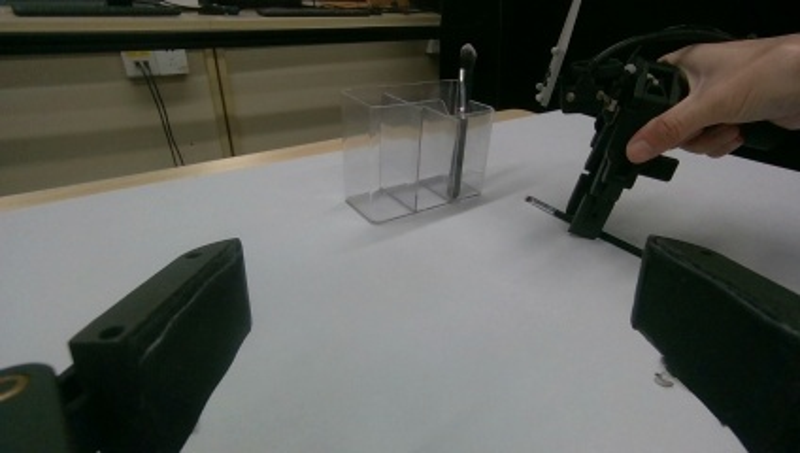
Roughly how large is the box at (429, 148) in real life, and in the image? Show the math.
Physical size ≈ 13.2 cm
Edges: (343, 157), (488, 143)
Size in the image = sqrt((488 - 343)^2 + (157 - 143)^2) = 146 px
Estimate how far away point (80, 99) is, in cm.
118.3
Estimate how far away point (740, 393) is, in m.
0.066
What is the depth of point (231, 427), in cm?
18.6
